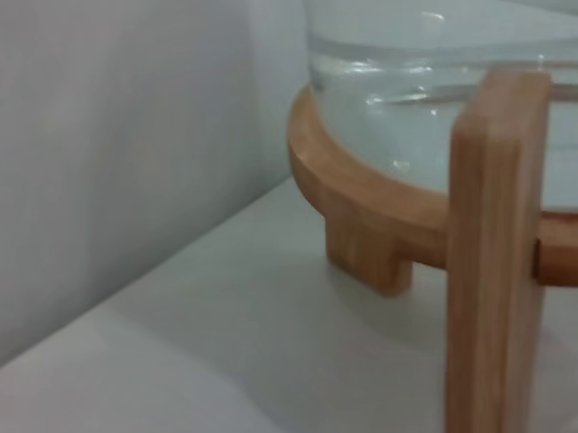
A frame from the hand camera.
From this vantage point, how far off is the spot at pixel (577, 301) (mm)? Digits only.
346

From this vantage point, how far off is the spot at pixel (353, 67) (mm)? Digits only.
236

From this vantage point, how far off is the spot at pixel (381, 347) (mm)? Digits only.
331

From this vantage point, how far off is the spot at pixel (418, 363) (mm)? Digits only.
321

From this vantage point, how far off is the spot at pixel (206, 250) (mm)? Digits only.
397

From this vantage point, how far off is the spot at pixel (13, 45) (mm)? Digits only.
313

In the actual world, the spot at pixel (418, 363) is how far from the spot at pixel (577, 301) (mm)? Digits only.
74

